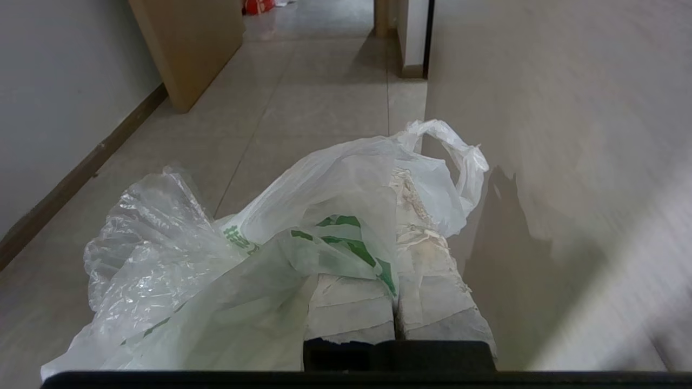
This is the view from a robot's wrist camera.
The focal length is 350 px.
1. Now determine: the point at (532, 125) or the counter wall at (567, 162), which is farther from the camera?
The point at (532, 125)
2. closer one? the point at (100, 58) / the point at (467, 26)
The point at (467, 26)
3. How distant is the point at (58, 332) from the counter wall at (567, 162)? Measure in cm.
Around 121.2 cm
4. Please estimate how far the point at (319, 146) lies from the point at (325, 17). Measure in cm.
Around 187.8 cm
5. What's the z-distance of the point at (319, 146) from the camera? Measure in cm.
Around 144.8 cm
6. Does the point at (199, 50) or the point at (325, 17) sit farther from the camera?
The point at (325, 17)
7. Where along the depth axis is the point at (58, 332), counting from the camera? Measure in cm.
Around 92.1 cm
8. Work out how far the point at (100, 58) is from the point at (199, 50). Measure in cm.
Around 52.7 cm
